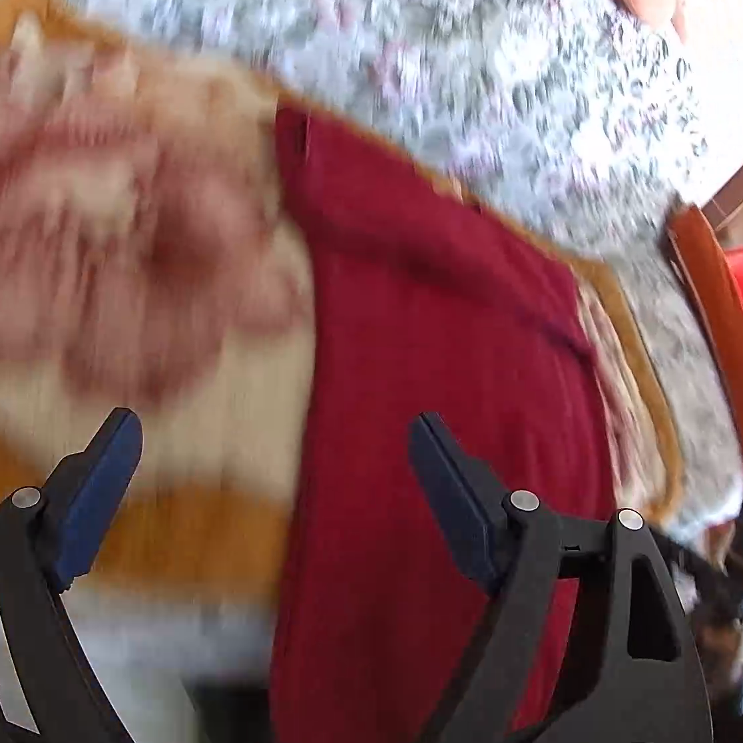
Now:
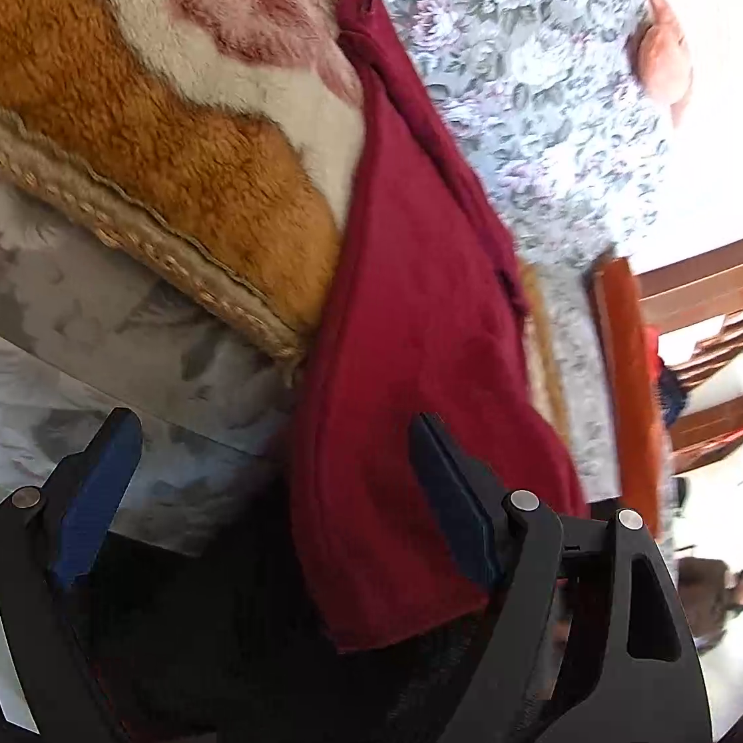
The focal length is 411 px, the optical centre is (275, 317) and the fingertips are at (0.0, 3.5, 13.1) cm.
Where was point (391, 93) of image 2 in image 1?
[354, 246]
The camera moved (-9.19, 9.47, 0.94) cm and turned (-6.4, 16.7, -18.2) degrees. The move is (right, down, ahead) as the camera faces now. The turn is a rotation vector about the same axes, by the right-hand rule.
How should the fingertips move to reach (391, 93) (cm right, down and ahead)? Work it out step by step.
Match in image 1: (354, 246)
Lens distortion: too large to triangulate
Depth by eye ≈ 27.4 cm
Right of the camera ≈ 9.0 cm
Down from the camera ≈ -17.2 cm
Offset = (right, down, depth) - fingertips = (9.0, -17.2, 27.4) - (0.0, 3.5, 13.1) = (9.0, -20.7, 14.3) cm
Is that point where the fingertips would close? no
